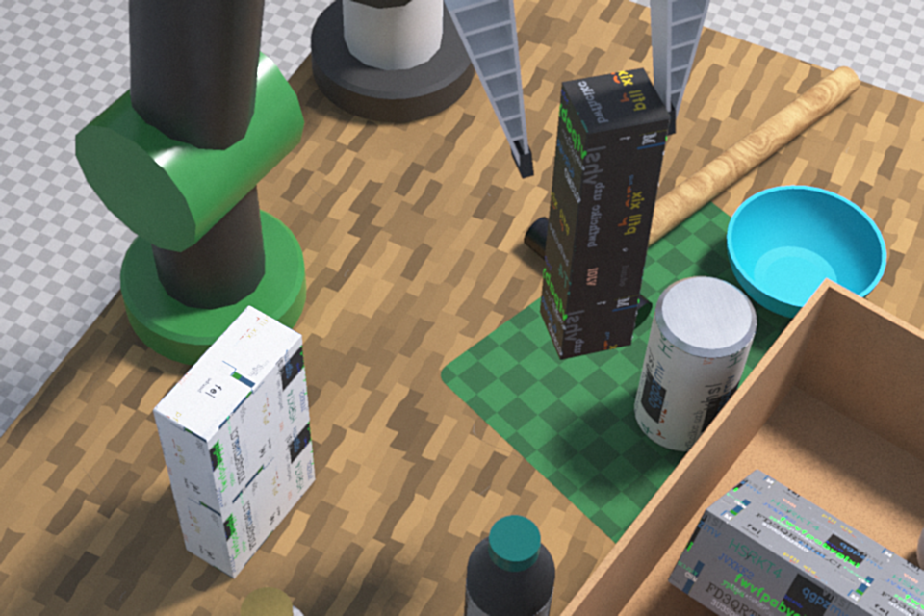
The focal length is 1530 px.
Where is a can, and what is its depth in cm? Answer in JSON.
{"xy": [693, 359], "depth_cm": 98.3}
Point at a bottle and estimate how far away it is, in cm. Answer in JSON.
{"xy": [510, 572], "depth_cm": 88.5}
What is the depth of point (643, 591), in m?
1.005
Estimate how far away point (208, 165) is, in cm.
95.9
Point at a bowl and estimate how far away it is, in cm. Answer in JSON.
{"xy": [803, 246], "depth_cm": 118.3}
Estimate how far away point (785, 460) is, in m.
1.069
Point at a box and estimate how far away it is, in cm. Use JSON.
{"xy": [238, 440], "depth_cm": 90.6}
